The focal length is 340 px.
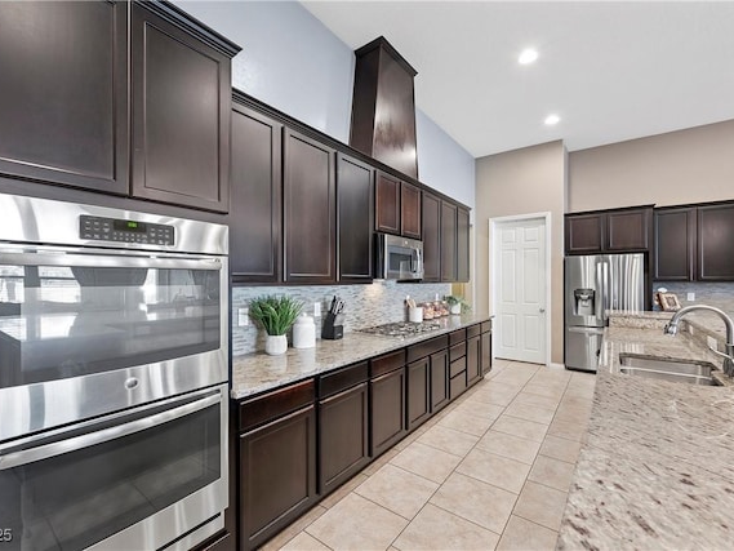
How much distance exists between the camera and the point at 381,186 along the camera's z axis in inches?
123

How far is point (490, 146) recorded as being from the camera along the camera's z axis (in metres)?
5.64

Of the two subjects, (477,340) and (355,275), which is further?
(477,340)

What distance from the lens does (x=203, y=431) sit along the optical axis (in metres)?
1.44

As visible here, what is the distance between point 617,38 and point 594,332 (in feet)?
12.1

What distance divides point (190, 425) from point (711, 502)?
1602 mm

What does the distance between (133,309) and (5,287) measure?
0.35 meters

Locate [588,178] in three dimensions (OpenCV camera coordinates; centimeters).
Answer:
(367, -161, 576)

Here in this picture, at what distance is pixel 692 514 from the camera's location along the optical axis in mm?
658

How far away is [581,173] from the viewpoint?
5817 millimetres

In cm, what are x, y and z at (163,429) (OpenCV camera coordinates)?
(-81, 61, 130)

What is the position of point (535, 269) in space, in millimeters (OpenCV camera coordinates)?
(2748, -105, 5625)

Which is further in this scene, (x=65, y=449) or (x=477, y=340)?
(x=477, y=340)

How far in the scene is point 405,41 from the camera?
3.18 meters

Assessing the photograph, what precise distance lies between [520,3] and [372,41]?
4.08 ft

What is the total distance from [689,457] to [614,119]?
5.33 metres

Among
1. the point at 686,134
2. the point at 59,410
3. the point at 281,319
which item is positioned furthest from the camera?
the point at 686,134

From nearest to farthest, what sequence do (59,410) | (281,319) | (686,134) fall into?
(59,410), (281,319), (686,134)

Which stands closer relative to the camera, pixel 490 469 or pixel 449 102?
pixel 490 469

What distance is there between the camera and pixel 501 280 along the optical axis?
19.5 feet

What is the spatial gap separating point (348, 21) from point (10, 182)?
2869 mm

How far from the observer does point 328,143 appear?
252 cm

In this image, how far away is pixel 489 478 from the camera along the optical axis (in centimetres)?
245
